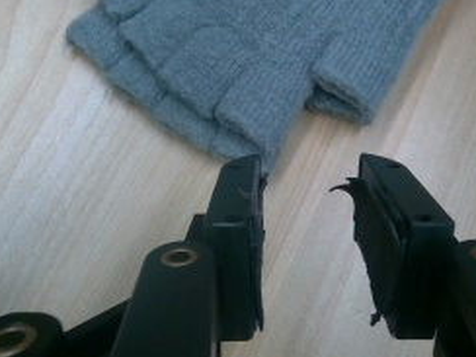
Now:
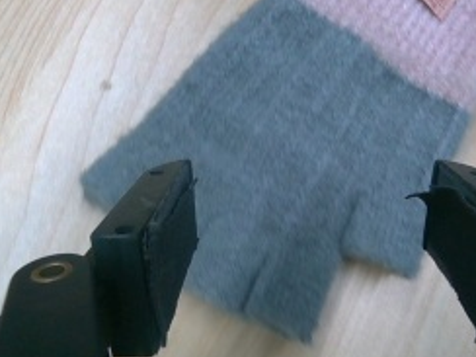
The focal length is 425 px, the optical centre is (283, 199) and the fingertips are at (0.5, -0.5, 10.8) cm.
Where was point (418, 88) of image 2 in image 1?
out of view
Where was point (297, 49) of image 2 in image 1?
out of view
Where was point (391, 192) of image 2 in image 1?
[364, 37]
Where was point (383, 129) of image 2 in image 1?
out of view
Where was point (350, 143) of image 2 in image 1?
out of view
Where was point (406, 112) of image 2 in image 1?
out of view
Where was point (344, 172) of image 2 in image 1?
[325, 10]
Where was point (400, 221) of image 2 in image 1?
[369, 62]
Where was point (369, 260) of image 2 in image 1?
[334, 84]
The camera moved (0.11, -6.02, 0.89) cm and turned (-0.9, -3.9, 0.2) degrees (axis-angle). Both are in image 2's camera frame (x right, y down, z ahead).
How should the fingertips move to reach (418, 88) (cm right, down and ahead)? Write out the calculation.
In image 1: out of view, so can't triangulate
Estimated depth ≈ 16.7 cm
Right of the camera = (x − centre x) × depth ÷ focal length = (418 − 283) × 16.7 ÷ 425 = 5.3 cm
Down from the camera = (y − centre y) × depth ÷ focal length = (88 − 199) × 16.7 ÷ 425 = -4.4 cm
Offset = (right, down, depth) − fingertips = (5.3, -4.4, 16.7) − (0.5, -0.5, 10.8) = (4.8, -3.9, 5.9) cm
Would the fingertips close on that exact spot? no
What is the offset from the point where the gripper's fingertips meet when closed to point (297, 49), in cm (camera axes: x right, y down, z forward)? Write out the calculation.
In image 1: out of view, so can't triangulate
Estimated depth ≈ 17.2 cm
Right of the camera = (x − centre x) × depth ÷ focal length = (297 − 283) × 17.2 ÷ 425 = 0.6 cm
Down from the camera = (y − centre y) × depth ÷ focal length = (49 − 199) × 17.2 ÷ 425 = -6.1 cm
Offset = (right, down, depth) − fingertips = (0.6, -6.1, 17.2) − (0.5, -0.5, 10.8) = (0.1, -5.6, 6.4) cm
Would the fingertips close on that exact spot? no
